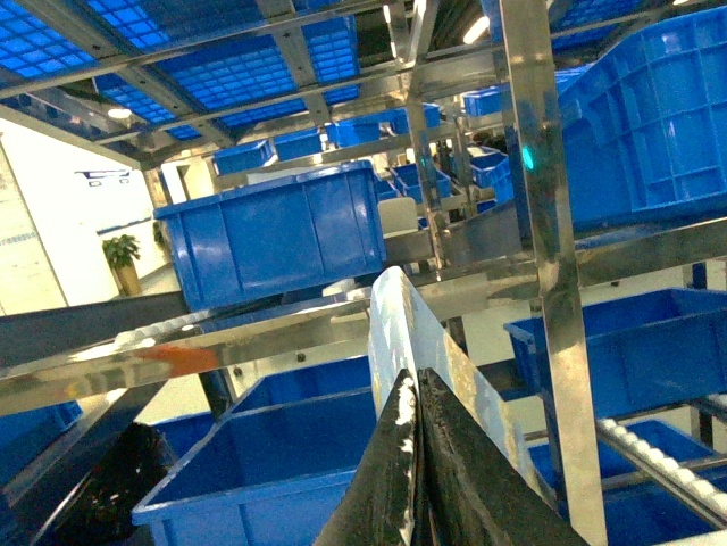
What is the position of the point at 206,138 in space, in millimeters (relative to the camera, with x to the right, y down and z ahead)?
(-386, -326, 1047)

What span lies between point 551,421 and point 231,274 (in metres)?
0.512

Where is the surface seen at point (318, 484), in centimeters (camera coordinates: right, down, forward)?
(-6.8, 24.8, 55.5)

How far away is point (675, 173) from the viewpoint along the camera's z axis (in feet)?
1.327

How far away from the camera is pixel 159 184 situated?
109.1 centimetres

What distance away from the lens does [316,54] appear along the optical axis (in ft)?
2.721

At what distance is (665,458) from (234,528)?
65.5 cm

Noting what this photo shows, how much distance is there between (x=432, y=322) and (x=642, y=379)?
0.963 metres

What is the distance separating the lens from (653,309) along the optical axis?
121.4 cm

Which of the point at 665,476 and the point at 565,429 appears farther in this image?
the point at 665,476

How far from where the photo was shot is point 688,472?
0.671 m

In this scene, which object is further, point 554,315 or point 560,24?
point 560,24

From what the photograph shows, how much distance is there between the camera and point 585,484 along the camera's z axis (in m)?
0.475

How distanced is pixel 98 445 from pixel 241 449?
0.823 feet

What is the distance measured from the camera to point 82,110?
2.772 feet

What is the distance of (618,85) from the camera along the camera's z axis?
43.4 centimetres

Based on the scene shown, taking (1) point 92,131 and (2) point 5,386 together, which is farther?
(1) point 92,131

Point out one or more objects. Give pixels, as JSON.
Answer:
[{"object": "bag", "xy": [392, 320]}]
